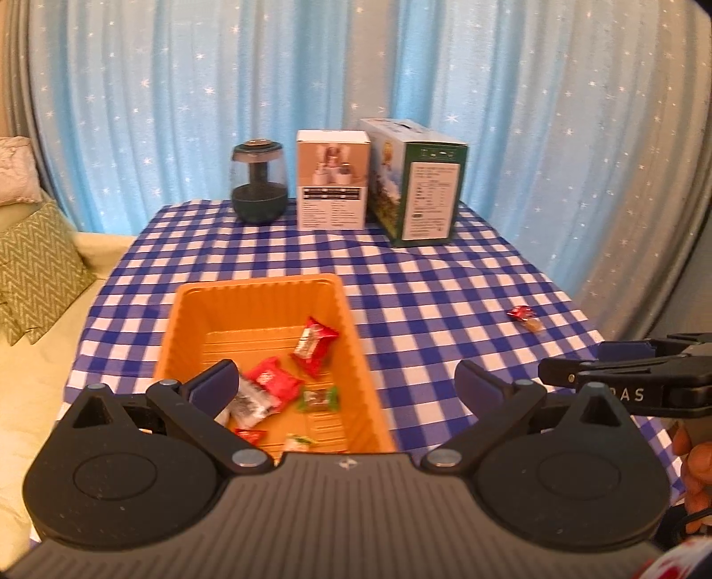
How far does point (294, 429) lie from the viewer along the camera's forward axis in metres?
0.319

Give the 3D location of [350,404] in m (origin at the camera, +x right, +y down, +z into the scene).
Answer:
(0.003, 0.120, 0.314)

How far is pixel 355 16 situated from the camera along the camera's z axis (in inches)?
22.85

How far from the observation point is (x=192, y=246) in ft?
1.939

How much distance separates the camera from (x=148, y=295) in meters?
0.463

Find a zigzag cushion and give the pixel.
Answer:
[36,263]

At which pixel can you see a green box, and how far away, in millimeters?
(418, 183), 550 millimeters

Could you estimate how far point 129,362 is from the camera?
1.180ft

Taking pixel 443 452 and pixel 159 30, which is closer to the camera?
pixel 443 452

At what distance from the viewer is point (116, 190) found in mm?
991

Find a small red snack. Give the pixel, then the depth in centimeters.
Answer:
(520, 312), 46.8 centimeters

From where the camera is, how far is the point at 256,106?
0.784m

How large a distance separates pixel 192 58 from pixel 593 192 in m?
1.280

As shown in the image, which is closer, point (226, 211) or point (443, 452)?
point (443, 452)

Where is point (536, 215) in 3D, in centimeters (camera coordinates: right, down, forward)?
(58.5, -20.5, 89.7)

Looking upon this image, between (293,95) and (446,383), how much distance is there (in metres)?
0.795

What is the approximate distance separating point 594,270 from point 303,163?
115.3 cm

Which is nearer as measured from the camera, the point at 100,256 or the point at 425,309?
the point at 425,309

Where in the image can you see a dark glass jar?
[258, 183]

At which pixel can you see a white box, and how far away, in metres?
[333,181], 0.609 metres

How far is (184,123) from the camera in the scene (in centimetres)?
83.2

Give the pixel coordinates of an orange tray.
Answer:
(263, 294)

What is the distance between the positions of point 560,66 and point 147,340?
1.101 meters
